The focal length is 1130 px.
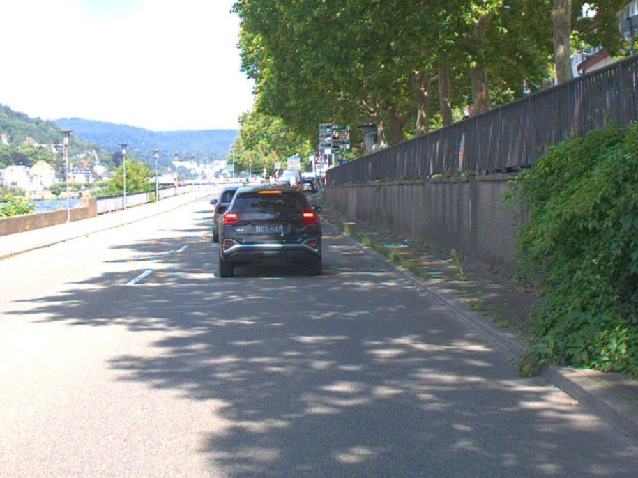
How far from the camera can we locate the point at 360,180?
45302 mm

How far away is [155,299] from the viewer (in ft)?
51.9

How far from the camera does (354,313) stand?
45.2ft

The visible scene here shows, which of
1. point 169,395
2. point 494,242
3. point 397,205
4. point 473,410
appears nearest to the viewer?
point 473,410

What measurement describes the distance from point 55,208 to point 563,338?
167 ft

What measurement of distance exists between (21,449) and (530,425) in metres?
3.19

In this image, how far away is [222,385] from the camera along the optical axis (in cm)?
892

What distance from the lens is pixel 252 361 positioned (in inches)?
399

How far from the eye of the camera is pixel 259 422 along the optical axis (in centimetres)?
748

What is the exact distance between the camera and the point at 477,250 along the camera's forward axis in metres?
18.8

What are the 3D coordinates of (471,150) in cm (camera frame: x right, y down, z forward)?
(275, -152, 2018)

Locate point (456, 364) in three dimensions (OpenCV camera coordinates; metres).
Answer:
(1.19, 1.03, 9.80)

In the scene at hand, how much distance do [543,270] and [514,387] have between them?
11.9 ft

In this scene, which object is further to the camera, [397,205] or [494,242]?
[397,205]

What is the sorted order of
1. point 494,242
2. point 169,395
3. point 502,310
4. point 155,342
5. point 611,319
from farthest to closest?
point 494,242
point 502,310
point 155,342
point 611,319
point 169,395

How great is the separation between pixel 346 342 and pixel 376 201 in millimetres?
25897

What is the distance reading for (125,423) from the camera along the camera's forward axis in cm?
751

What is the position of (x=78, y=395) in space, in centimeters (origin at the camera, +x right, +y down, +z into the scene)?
(-184, 114, 863)

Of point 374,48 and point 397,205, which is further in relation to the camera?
point 374,48

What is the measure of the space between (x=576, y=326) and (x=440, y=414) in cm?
241

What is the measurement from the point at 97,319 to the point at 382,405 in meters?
6.35

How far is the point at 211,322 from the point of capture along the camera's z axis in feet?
43.0

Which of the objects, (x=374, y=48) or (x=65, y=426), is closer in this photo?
(x=65, y=426)
